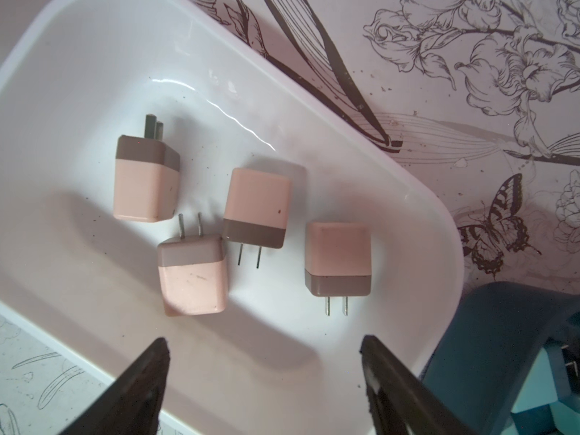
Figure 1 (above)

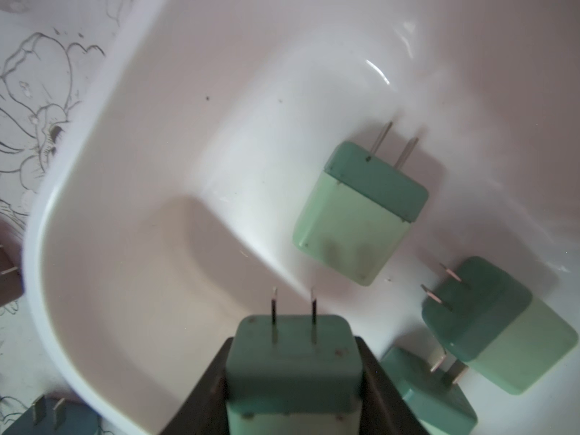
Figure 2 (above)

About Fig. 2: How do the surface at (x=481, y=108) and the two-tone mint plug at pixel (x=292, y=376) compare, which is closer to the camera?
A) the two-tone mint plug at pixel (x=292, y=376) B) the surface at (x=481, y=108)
A

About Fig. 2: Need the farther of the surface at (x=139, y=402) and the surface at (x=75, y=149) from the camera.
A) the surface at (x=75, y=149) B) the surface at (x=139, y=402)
B

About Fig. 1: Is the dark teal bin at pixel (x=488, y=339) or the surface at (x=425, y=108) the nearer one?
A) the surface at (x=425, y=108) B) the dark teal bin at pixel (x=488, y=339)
B

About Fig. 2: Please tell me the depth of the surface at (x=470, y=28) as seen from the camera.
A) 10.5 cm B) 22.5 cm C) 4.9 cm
A

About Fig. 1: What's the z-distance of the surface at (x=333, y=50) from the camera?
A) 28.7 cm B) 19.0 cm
B

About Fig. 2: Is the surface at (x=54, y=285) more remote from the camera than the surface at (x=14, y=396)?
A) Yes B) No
B

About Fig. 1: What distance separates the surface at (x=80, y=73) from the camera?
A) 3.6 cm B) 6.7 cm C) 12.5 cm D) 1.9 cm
C

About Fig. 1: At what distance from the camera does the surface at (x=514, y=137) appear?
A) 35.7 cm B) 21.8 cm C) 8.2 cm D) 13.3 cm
B

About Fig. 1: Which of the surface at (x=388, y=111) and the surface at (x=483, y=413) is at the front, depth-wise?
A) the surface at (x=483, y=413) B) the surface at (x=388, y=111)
A

